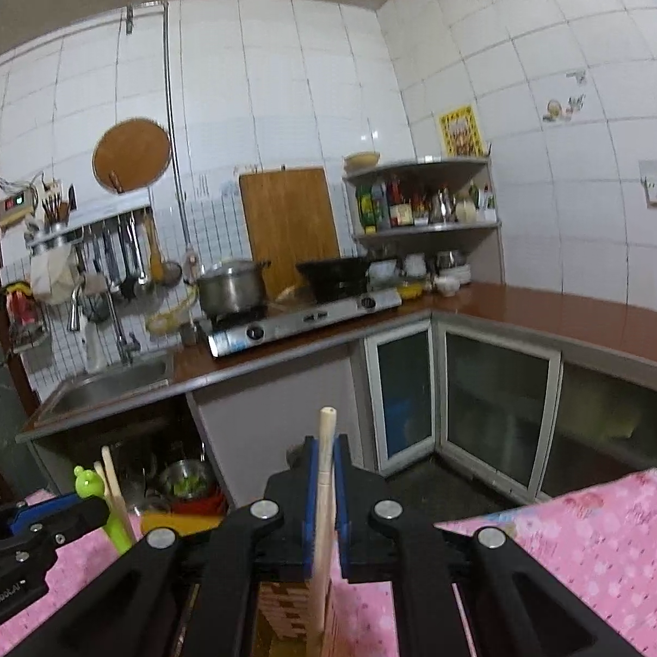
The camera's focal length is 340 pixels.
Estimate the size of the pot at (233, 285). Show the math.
Real size ≈ 23.3 cm
Edge pixels: (198, 293), (263, 280)
Size in the image = √((263 − 198)² + (293 − 280)²) = 66 px
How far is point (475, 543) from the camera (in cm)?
6.1
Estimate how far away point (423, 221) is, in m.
1.469
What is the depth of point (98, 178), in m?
1.057
